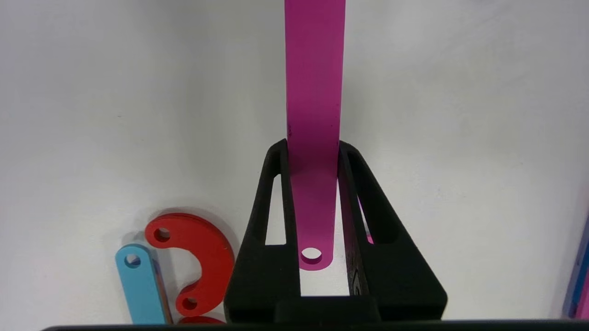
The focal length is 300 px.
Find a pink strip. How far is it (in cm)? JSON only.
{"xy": [314, 17], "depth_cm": 9.5}
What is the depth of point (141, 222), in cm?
18.4
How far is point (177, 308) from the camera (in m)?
0.189
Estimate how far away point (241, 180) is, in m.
0.183
